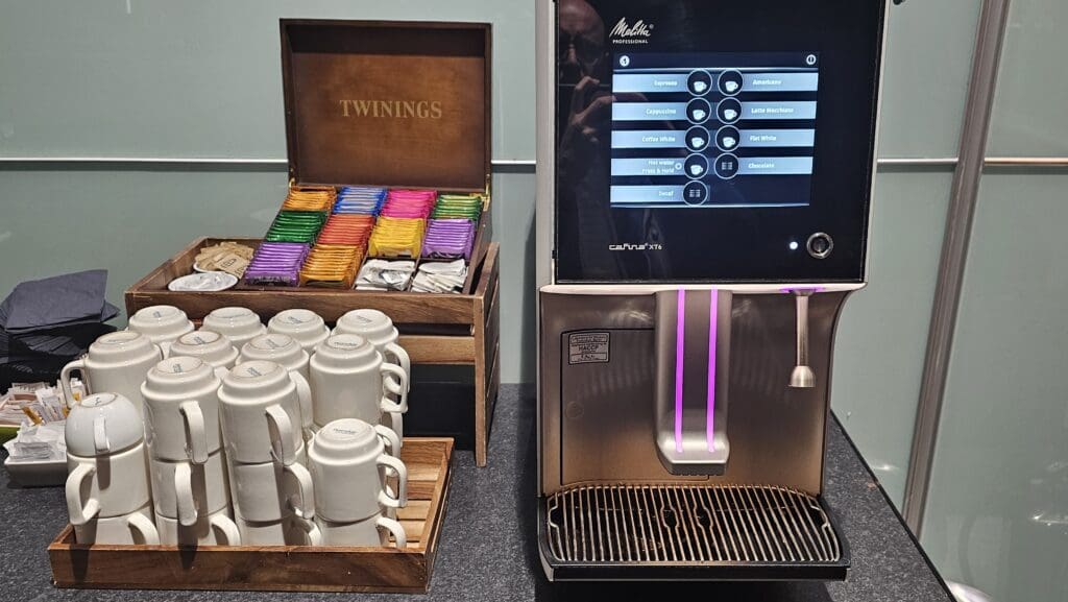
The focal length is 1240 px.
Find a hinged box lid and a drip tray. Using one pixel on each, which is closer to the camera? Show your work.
Hinged box lid: pixel (388, 102), depth ≈ 153.8 cm
Drip tray: pixel (687, 533), depth ≈ 111.2 cm
Compare the depths: 111.2 < 153.8
Closer: drip tray
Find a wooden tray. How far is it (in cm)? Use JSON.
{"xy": [278, 556], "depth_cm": 111.5}
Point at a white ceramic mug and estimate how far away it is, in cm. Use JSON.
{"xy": [181, 410], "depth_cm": 106.8}
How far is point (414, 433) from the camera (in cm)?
138.4
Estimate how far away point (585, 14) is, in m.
1.039
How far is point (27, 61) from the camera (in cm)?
154.5
